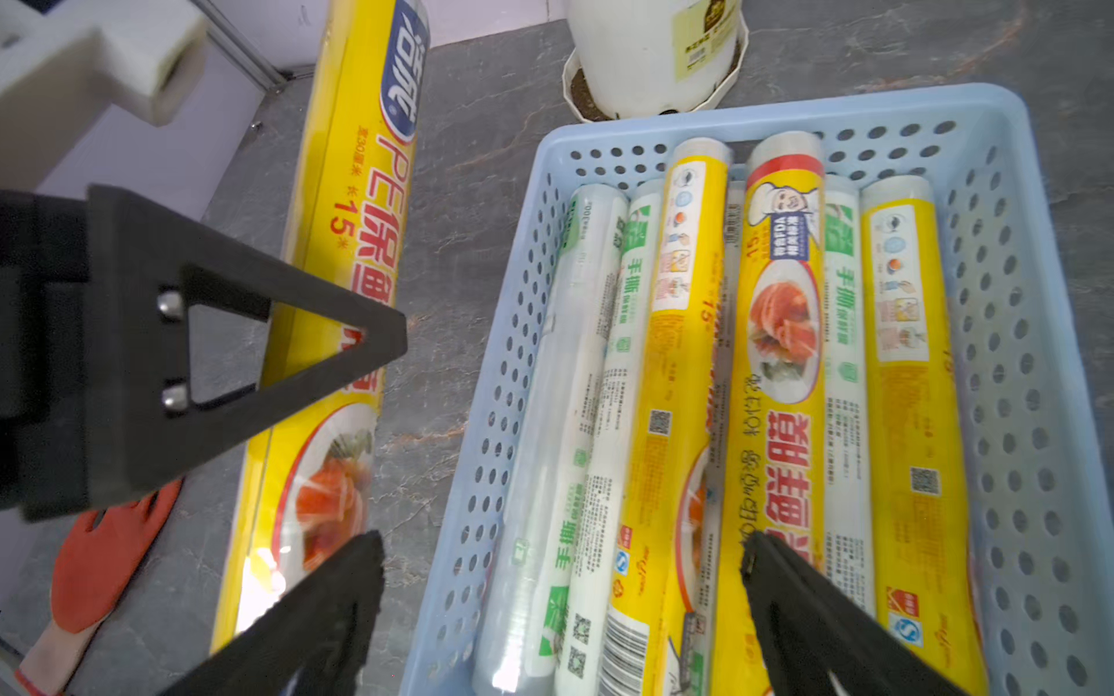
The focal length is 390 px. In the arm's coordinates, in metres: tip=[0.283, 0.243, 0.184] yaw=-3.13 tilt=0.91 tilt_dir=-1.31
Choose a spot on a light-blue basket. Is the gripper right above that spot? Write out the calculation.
Light-blue basket: pixel (949, 134)
Where the gripper would land: (622, 543)
Error right in the picture: about 0.184 m
Error up in the picture: about 0.189 m
Picture right, in the arm's axes = (cos(yaw), sin(yaw)) = (cos(-3.13), sin(-3.13)) = (-1.000, -0.012)
Picture up, in the arm's axes = (-sin(yaw), cos(yaw)) = (0.012, -1.000)
Move = error right * picture right + error up * picture up = 0.184 * (-1.000, -0.012) + 0.189 * (0.012, -1.000) = (-0.182, -0.191) m
Goal = tip + move = (0.283, 0.243) + (-0.182, -0.191) = (0.101, 0.052) m
Distance to move = sqrt((-0.182)^2 + (-0.191)^2) = 0.264 m
Lined up (within 0.02 m)? 0.264 >= 0.02, so no
